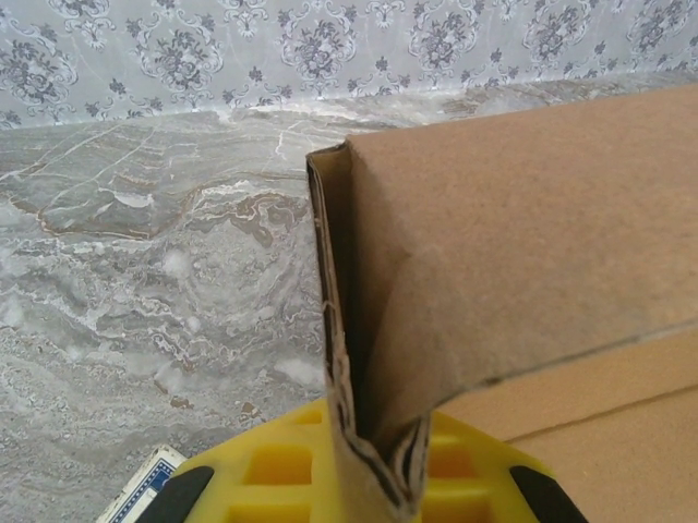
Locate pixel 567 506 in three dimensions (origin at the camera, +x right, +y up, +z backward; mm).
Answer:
(27, -31, -54)

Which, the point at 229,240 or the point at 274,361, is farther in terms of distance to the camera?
the point at 229,240

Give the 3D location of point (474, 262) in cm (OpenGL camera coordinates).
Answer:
(1.9, 0.0, -6.8)

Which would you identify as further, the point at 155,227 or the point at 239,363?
the point at 155,227

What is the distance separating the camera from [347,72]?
0.393 metres

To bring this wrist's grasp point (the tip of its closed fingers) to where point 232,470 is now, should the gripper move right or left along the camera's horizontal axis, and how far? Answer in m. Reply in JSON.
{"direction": "left", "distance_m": 0.019}

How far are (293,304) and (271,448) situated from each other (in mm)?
181

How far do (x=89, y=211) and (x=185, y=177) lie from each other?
0.068 metres

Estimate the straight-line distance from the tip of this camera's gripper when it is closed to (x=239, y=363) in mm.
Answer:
148

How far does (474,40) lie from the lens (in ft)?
1.304

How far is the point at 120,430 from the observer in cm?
20.3

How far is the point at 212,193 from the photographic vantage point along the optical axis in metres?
0.304

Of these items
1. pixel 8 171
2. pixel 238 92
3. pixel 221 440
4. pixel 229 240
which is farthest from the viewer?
pixel 238 92

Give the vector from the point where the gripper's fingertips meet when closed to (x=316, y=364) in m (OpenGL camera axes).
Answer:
(-0.021, -0.019, -0.135)

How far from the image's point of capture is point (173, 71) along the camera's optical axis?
14.08 inches

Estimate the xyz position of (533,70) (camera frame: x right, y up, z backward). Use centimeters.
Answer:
(18.4, 19.7, -43.5)

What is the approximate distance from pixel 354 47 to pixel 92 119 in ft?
0.780

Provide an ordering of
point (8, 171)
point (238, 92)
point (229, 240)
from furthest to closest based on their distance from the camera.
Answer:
point (238, 92)
point (8, 171)
point (229, 240)

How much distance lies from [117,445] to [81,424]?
2.2 cm

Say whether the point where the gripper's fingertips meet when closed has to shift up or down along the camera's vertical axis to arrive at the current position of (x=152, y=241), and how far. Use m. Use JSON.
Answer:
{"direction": "up", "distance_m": 0.048}

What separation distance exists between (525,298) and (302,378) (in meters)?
0.177

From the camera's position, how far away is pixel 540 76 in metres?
0.439

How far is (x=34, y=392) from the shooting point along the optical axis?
0.696ft

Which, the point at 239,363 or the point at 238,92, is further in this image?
the point at 238,92

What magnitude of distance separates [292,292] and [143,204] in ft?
0.429

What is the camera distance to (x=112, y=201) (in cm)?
29.7

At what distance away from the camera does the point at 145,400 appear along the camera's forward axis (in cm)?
21.2
